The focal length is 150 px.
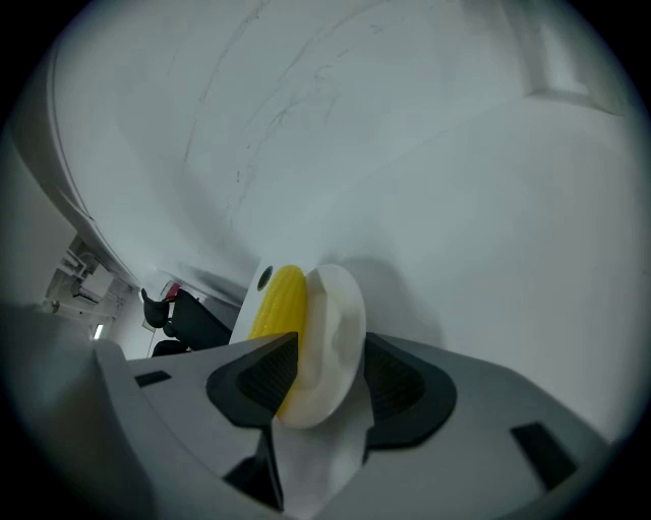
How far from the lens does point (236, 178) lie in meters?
0.272

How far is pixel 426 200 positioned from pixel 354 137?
0.156 meters

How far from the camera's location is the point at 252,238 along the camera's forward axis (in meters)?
0.419

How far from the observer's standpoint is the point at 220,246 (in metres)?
0.473

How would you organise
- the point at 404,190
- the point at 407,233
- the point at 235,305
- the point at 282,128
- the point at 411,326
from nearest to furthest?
1. the point at 411,326
2. the point at 407,233
3. the point at 404,190
4. the point at 282,128
5. the point at 235,305

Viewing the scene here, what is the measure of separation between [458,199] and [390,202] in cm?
7.9

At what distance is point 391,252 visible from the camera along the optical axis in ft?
0.454

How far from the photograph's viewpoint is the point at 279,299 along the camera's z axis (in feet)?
0.442

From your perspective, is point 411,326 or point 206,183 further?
point 206,183

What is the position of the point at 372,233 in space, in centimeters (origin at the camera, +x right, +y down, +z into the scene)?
(5.0, -2.9, 17.0)

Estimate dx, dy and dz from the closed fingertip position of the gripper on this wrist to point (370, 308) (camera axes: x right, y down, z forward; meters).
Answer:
(0.042, -0.011, 0.017)

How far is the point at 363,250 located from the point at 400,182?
0.348 feet

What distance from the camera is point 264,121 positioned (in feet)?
0.611

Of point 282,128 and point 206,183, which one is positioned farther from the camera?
point 206,183

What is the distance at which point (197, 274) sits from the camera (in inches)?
28.55

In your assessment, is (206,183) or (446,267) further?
(206,183)

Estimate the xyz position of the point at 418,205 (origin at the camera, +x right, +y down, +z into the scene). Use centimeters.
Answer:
(9.1, -5.4, 14.0)

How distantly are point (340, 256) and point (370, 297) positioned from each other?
0.246ft

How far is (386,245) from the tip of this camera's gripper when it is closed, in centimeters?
10.0

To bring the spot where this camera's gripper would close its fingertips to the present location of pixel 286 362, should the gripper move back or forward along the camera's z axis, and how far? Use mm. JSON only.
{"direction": "back", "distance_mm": 23}

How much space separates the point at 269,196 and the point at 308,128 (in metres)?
0.161

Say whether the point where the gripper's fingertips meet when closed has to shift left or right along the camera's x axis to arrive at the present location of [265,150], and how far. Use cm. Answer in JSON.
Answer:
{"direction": "left", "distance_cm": 10.3}

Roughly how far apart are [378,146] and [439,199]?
0.486 feet

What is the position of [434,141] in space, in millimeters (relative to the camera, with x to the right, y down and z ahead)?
(153, -169, 164)

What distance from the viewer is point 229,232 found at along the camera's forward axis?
0.409 metres

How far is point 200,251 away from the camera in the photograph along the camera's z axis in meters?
0.519

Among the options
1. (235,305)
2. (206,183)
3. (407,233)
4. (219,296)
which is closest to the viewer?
(407,233)
